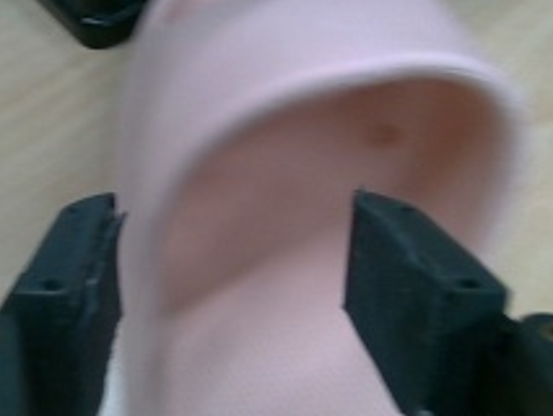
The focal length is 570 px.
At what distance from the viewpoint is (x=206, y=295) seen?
0.567 ft

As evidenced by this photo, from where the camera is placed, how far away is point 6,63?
0.698 ft

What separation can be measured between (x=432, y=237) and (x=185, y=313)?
100 millimetres

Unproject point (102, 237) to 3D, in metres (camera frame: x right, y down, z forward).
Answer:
(-0.026, 0.005, 0.083)

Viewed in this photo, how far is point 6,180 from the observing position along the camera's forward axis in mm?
186

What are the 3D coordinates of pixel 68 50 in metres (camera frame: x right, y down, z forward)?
(-0.085, -0.064, 0.219)

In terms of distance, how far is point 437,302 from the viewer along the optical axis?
0.247 ft

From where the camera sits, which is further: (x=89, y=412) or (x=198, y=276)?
(x=198, y=276)

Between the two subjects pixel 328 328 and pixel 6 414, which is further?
pixel 328 328

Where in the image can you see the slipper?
[315,115]

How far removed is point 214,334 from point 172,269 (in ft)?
0.07

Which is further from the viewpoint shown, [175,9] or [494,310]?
[175,9]

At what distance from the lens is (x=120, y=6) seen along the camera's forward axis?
21.5 centimetres

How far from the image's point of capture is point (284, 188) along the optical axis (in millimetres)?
181

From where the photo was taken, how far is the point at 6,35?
0.22 meters

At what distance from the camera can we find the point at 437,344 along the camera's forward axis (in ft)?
0.25

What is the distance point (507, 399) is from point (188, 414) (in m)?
0.10
